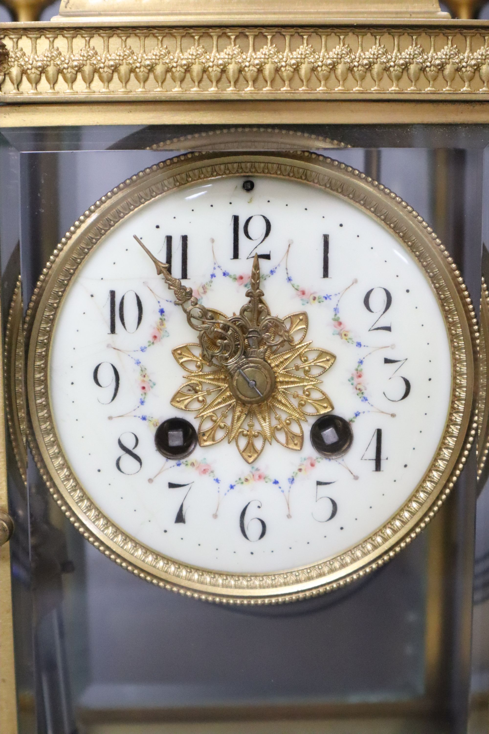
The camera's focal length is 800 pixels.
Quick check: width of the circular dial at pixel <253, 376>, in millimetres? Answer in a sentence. A grasp on the circular dial at pixel <253, 376> requires a jaw opening of about 114 mm.
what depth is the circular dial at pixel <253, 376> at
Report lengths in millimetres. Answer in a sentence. The distance from the camera to the circular dial at pixel <253, 376> is 202 mm.
